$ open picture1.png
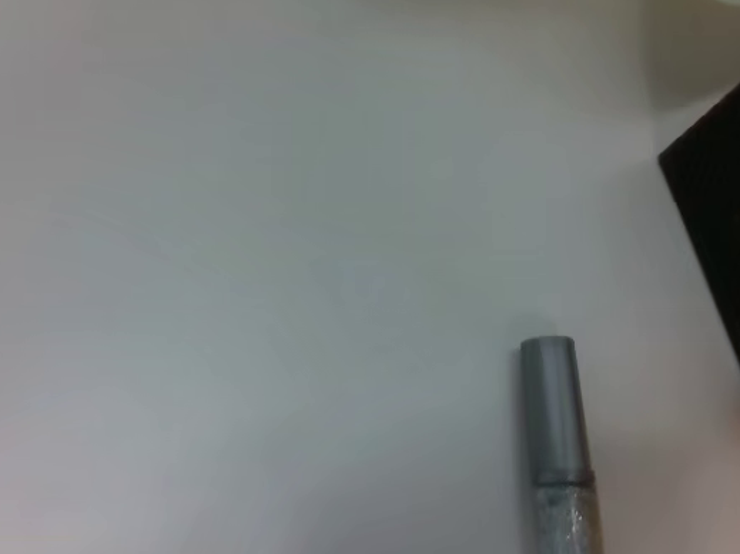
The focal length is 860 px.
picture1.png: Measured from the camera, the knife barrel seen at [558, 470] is nineteen centimetres away.
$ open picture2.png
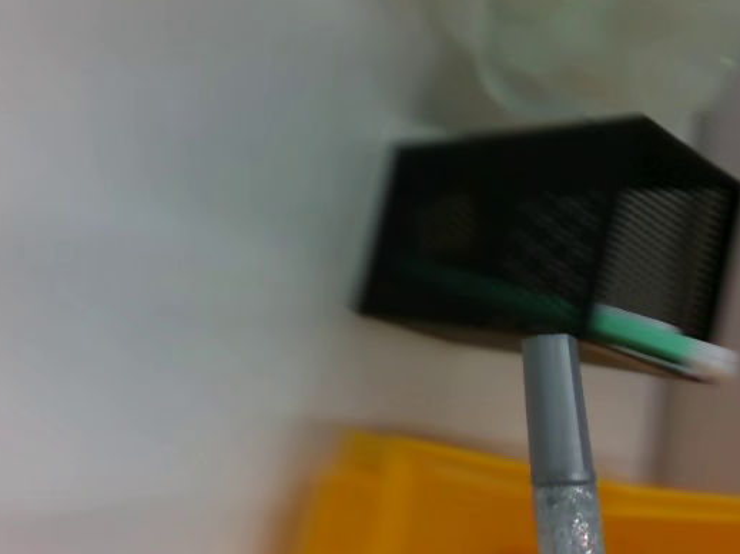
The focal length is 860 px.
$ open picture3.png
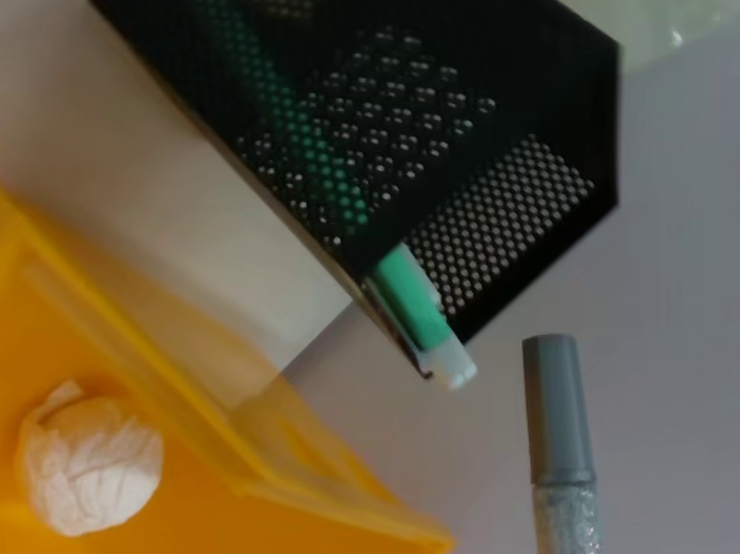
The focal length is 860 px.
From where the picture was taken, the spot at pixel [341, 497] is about twenty-four centimetres away.
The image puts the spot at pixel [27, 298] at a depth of twenty-seven centimetres.
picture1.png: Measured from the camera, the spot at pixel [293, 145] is twenty-one centimetres away.
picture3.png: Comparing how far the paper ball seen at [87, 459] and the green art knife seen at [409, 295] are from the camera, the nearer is the green art knife.
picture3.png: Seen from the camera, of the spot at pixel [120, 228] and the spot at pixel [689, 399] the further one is the spot at pixel [689, 399].
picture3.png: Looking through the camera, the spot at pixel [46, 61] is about twenty-two centimetres away.
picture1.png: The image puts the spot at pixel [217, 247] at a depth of twenty centimetres.
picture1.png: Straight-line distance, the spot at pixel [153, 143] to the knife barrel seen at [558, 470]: twelve centimetres.
